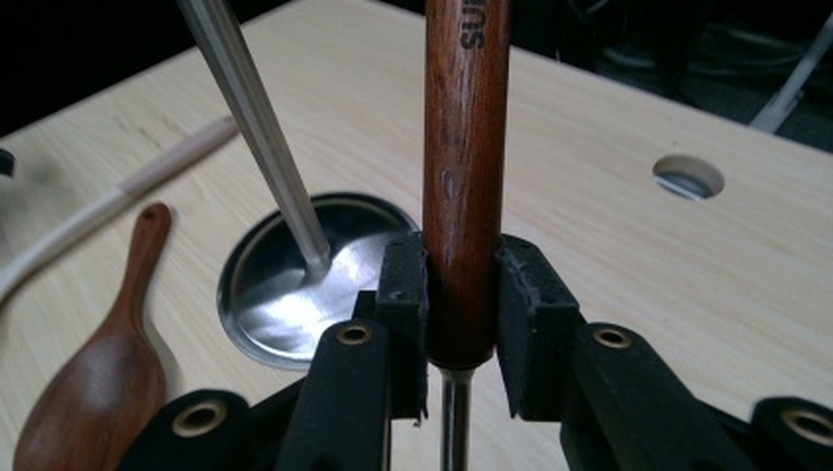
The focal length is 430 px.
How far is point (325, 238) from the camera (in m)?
0.28
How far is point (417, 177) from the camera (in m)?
0.35
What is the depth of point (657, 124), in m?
0.36
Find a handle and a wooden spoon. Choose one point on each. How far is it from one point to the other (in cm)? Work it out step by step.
Handle: pixel (466, 48), depth ≈ 7.8 cm
Wooden spoon: pixel (103, 397), depth ≈ 24.4 cm
Difference in the image plane ≈ 22.9 cm
Depth difference = 24.4 - 7.8 = 16.6 cm
Straight-line distance = sqrt(difference in the image plane^2 + depth difference^2) = sqrt(22.9^2 + 16.6^2) = 28.3 cm
